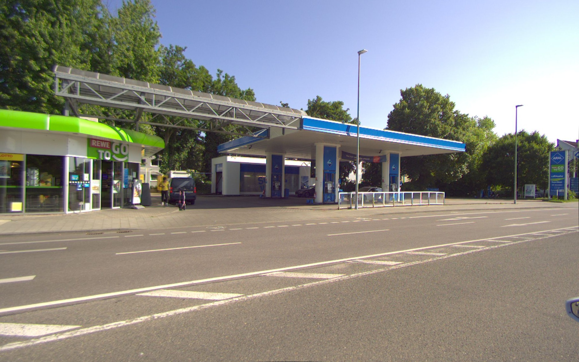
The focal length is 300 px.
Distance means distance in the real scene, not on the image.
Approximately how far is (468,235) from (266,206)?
38.7 feet

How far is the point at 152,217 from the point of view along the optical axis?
12841mm

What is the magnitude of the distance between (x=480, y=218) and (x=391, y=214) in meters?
4.11

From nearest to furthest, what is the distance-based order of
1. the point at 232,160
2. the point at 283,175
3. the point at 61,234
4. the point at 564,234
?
the point at 61,234 → the point at 564,234 → the point at 232,160 → the point at 283,175

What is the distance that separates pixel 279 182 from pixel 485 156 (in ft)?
135

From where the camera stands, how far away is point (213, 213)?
14.4 metres

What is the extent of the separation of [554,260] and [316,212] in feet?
36.6

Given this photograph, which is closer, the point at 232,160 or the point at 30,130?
the point at 30,130

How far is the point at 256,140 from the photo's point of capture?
24.4 metres

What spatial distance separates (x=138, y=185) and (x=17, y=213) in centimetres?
524

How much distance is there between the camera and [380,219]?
13.8 meters

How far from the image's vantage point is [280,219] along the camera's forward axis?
44.4 feet

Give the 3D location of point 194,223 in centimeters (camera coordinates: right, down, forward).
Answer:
(-388, 157, 1189)

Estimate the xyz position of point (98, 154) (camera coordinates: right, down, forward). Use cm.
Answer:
(-933, -135, 1437)

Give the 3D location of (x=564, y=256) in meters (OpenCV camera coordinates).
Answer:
(5.91, 1.53, 6.42)

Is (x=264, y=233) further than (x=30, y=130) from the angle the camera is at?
No

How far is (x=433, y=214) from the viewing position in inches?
639

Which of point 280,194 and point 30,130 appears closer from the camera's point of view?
point 30,130

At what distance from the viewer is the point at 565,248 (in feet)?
24.0

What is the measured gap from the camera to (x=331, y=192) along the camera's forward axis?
24183 millimetres

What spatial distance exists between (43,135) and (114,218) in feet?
14.9

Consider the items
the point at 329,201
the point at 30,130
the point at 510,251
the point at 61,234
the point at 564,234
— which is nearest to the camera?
the point at 510,251

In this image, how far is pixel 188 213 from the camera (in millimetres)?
14129
